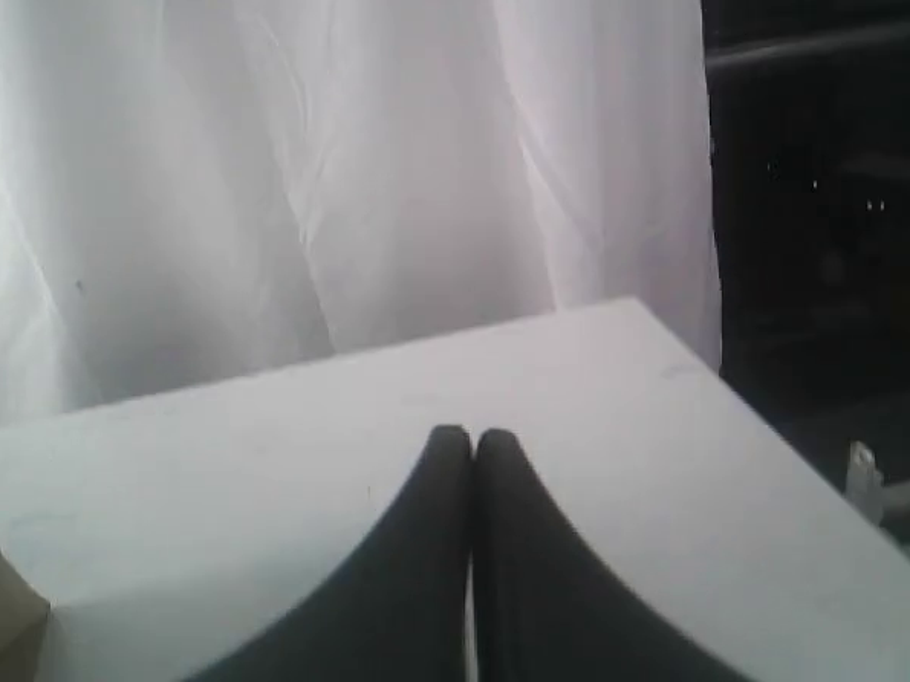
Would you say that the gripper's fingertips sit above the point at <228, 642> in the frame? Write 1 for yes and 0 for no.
1.
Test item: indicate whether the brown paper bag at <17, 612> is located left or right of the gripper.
Confirmed: left.
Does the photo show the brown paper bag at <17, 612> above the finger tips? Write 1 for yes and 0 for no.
0.
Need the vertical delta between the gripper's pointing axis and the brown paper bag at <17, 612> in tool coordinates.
A correction of 228 mm down.
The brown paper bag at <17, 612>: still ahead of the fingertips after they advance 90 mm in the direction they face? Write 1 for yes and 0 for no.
1
